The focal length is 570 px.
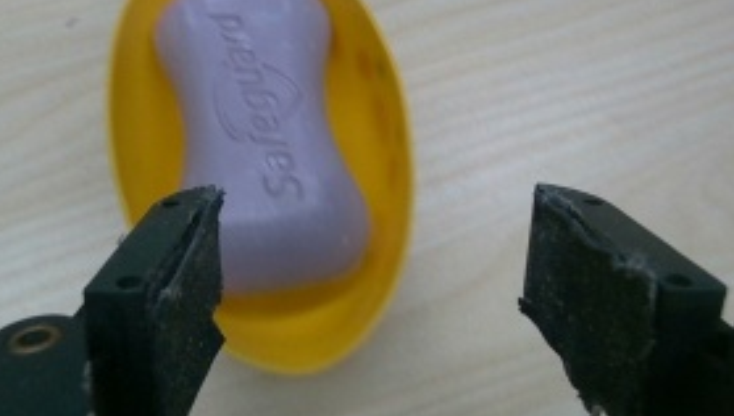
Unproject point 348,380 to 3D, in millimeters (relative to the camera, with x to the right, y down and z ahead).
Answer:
(-6, 54, 182)

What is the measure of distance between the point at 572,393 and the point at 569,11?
0.146 metres

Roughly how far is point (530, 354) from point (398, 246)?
0.073m

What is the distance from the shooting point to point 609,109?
222 mm

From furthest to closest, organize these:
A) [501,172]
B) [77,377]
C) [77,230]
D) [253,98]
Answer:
[501,172] > [77,230] > [253,98] > [77,377]

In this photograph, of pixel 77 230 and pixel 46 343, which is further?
pixel 77 230

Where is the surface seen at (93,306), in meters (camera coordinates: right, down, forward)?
(-0.033, 0.012, 0.066)

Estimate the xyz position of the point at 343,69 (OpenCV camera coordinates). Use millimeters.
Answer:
(-7, -41, 166)

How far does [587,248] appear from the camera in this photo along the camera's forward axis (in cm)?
8.5

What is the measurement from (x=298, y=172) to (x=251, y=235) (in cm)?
1.9

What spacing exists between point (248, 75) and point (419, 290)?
9.2 cm

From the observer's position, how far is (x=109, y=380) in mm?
69

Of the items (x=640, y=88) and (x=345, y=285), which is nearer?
(x=345, y=285)

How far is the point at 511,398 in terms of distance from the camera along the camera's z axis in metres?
0.187

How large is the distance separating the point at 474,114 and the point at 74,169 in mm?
144

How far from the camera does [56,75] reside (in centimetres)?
19.9

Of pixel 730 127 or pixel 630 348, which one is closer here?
pixel 630 348

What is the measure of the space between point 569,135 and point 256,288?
13.6 centimetres

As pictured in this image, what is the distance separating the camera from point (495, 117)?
0.215 m

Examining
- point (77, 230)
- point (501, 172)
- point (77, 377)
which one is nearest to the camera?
point (77, 377)

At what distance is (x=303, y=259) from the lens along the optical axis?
0.140 m

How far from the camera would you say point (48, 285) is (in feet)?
0.587

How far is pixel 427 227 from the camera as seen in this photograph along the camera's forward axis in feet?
0.654
